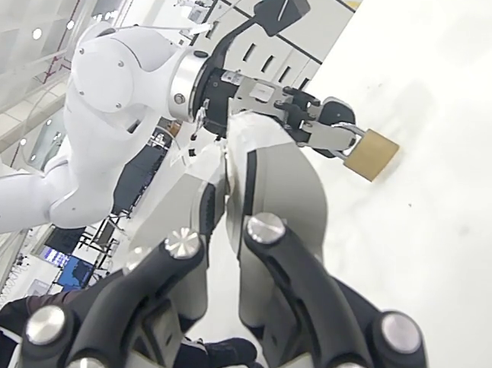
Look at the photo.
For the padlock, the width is 0.035 m.
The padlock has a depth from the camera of 0.355 m.
